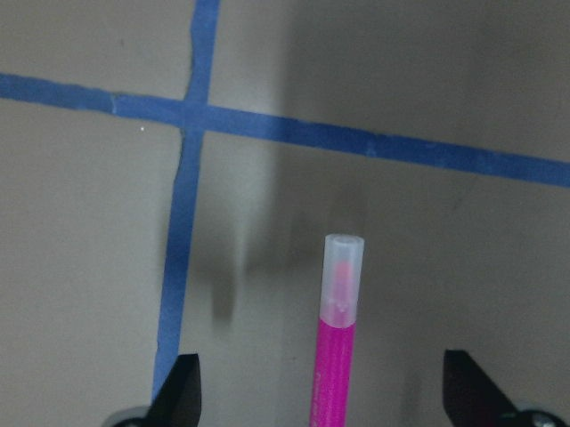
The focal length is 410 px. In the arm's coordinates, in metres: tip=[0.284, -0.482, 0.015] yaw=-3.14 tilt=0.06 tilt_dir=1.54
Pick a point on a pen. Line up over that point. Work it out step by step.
Pen: at (337, 357)
Where the gripper would land: (316, 336)
Error right in the image ≈ 0.009 m
Error up in the image ≈ -0.008 m
Image right, in the arm's axes = (cos(yaw), sin(yaw)) = (cos(-3.14), sin(-3.14)) = (-1.000, -0.002)
Image up, in the arm's axes = (-sin(yaw), cos(yaw)) = (0.002, -1.000)
Move = error right × image right + error up × image up = 0.009 × (-1.000, -0.002) + (-0.008) × (0.002, -1.000) = (-0.009, 0.008) m
Target = tip + move = (0.284, -0.482) + (-0.009, 0.008) = (0.275, -0.474) m
Length of the move = √((-0.009)² + 0.008²) = 0.012 m
Lined up before the move (within 0.02 m)? 0.012 < 0.02, so yes
